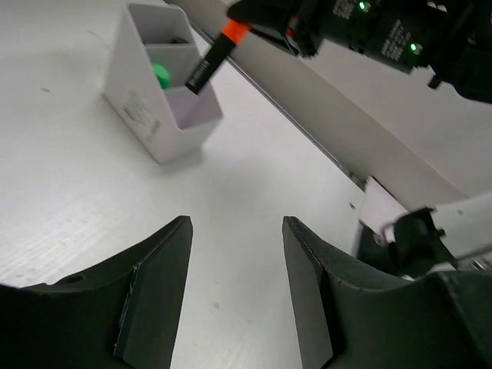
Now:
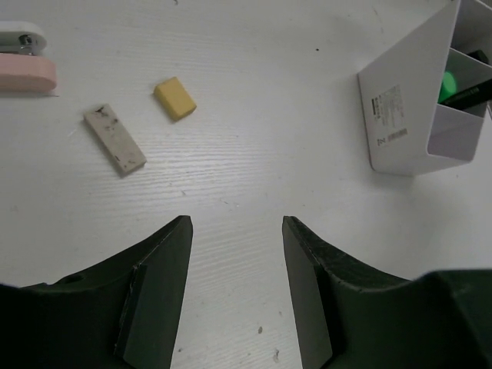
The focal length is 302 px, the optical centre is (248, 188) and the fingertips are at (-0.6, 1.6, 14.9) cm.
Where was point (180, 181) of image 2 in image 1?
out of view
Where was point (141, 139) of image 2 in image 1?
out of view
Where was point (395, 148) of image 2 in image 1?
[160, 138]
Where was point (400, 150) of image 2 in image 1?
[164, 138]
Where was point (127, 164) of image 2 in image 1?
out of view
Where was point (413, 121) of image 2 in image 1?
[158, 111]
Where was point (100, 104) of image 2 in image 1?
out of view
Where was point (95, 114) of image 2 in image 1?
out of view
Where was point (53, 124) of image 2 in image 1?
out of view
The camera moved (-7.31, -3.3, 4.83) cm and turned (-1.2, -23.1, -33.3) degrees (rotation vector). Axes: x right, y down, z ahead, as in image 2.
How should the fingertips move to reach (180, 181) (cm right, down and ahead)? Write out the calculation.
Same point in image 1: out of view, so can't triangulate
Estimated depth ~ 25.7 cm
Right of the camera = (x - centre x) * depth / focal length = (180 - 248) * 25.7 / 302 = -5.8 cm
Down from the camera = (y - centre y) * depth / focal length = (181 - 188) * 25.7 / 302 = -0.6 cm
From the fingertips = (right, down, depth) - fingertips = (-5.8, -0.6, 25.7) - (-0.6, 1.6, 14.9) = (-5.2, -2.2, 10.8) cm
Between the fingers? no
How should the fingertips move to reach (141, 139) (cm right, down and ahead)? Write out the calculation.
Same point in image 1: out of view, so can't triangulate
Estimated depth ~ 24.9 cm
Right of the camera = (x - centre x) * depth / focal length = (141 - 248) * 24.9 / 302 = -8.8 cm
Down from the camera = (y - centre y) * depth / focal length = (139 - 188) * 24.9 / 302 = -4.0 cm
From the fingertips = (right, down, depth) - fingertips = (-8.8, -4.0, 24.9) - (-0.6, 1.6, 14.9) = (-8.2, -5.6, 10.0) cm
Between the fingers? no
